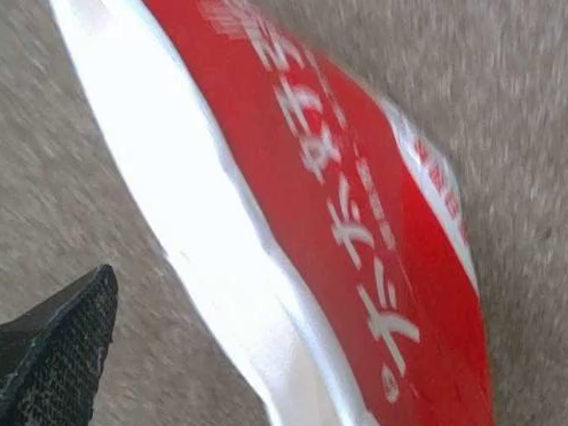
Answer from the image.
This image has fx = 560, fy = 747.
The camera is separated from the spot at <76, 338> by 105 millimetres.
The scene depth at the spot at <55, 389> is 98 millimetres.
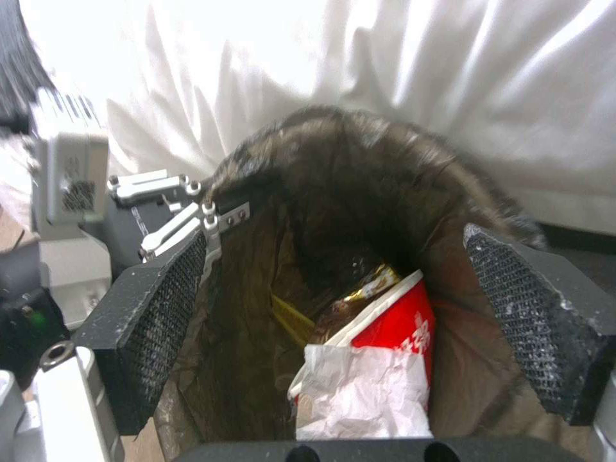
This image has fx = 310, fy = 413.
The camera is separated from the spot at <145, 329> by 82 millimetres.
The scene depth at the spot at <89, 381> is 68 millimetres.
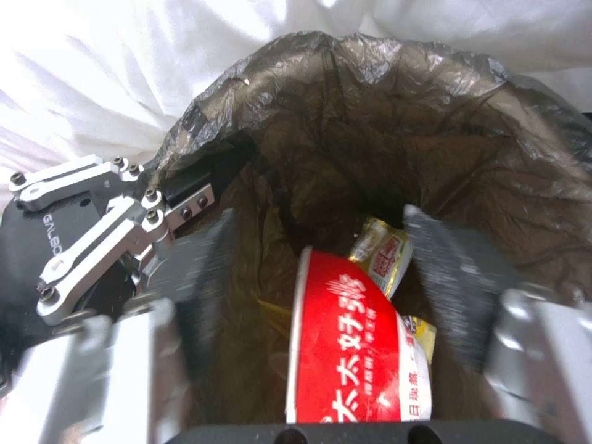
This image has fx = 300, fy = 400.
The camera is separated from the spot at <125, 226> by 132 millimetres.
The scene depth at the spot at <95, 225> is 131 millimetres.
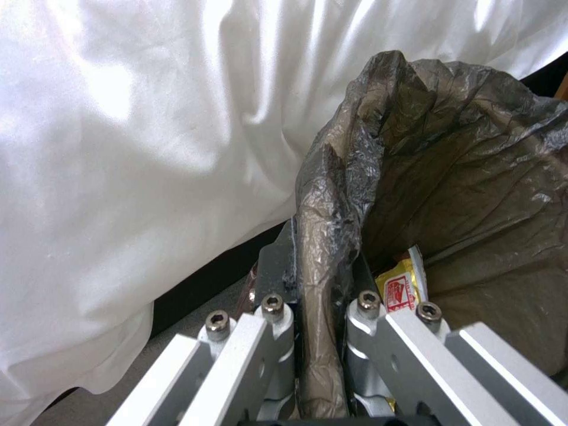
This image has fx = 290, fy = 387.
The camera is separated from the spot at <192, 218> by 201 millimetres.
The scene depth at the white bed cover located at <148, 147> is 163 millimetres.
